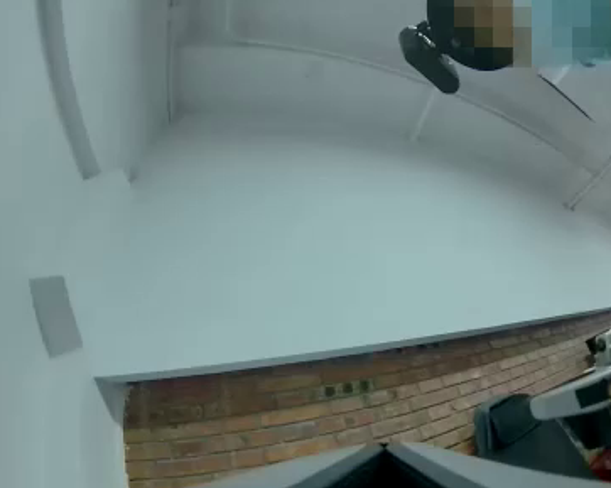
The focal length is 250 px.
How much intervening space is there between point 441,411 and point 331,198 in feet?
3.34

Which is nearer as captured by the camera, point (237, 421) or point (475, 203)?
point (237, 421)

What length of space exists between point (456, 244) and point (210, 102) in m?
1.62

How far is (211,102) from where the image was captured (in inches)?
62.00

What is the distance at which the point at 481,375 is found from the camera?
31.83 inches

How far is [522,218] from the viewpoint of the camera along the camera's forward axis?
1.33 meters

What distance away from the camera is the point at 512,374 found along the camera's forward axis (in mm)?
805

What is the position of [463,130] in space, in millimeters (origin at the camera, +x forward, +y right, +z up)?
(1554, 1019, 847)

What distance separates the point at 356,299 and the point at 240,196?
66.9 centimetres

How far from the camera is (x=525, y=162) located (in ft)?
5.38

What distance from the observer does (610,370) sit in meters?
0.10

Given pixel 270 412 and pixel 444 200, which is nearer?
pixel 270 412

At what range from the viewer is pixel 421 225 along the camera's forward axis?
112.8 centimetres

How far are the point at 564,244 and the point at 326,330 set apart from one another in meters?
1.84

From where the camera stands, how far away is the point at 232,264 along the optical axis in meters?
0.93

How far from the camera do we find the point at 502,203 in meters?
1.39

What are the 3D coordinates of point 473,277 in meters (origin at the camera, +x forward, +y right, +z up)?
(0.956, 0.728, -0.119)

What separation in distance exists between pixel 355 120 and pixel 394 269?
3.699 feet

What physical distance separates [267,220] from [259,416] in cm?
72.6

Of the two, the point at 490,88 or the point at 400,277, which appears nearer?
the point at 400,277

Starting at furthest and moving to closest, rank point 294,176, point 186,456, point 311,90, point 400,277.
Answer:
point 311,90 → point 294,176 → point 400,277 → point 186,456

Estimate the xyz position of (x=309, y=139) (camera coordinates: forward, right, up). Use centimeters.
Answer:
(150.3, 0.8, 59.9)

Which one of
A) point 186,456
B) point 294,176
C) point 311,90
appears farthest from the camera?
point 311,90
